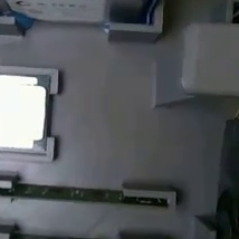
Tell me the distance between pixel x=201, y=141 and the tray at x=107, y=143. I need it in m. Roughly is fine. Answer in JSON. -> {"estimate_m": 0.07}
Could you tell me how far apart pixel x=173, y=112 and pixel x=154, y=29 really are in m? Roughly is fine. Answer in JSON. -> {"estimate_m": 0.07}
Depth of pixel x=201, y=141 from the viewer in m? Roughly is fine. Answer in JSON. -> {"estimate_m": 0.32}
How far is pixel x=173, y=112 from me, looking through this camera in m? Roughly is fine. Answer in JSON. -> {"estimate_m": 0.32}
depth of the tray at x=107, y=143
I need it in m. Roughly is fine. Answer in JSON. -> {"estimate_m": 0.32}
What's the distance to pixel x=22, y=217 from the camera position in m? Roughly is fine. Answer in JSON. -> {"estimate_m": 0.31}
